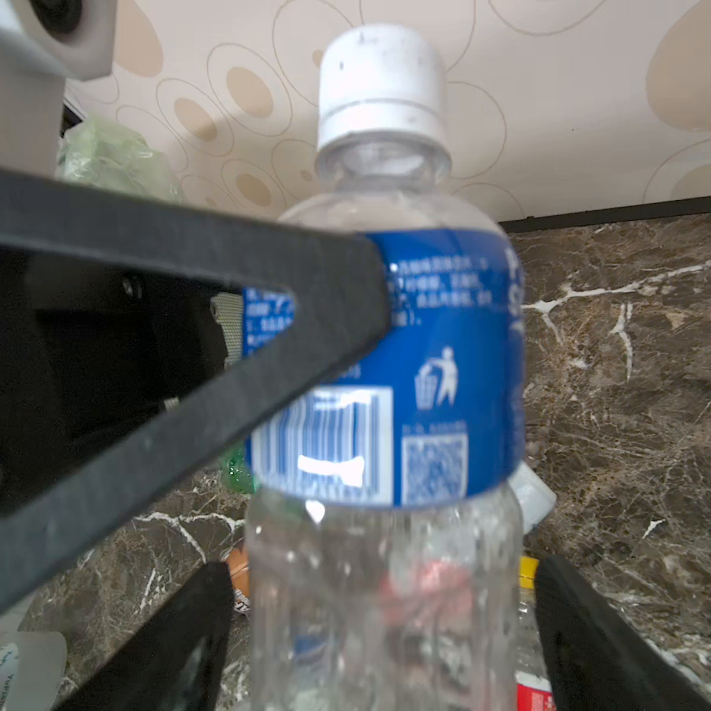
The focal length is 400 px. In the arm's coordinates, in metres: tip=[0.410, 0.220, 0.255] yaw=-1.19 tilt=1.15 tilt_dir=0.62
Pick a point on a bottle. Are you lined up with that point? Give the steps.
Bottle: at (413, 455)
Going straight down, the gripper lands at: (551, 635)
Gap right in the picture: about 0.025 m (measured parallel to the ground, though from here the point appears left of the landing spot)
Gap up in the picture: about 0.011 m
Picture right, in the arm's axes = (cos(yaw), sin(yaw)) = (cos(-1.19), sin(-1.19)) = (0.372, -0.928)
Picture up, in the arm's axes = (-sin(yaw), cos(yaw)) = (0.928, 0.372)
Move = gap right * picture right + gap up * picture up = 0.025 * (0.372, -0.928) + 0.011 * (0.928, 0.372) = (0.020, -0.019) m
New position = tip + move = (0.410, 0.220) + (0.020, -0.019) = (0.430, 0.201) m
Length of the move = sqrt(0.020^2 + (-0.019)^2) = 0.028 m
Lined up (within 0.02 m)? 0.028 >= 0.02, so no
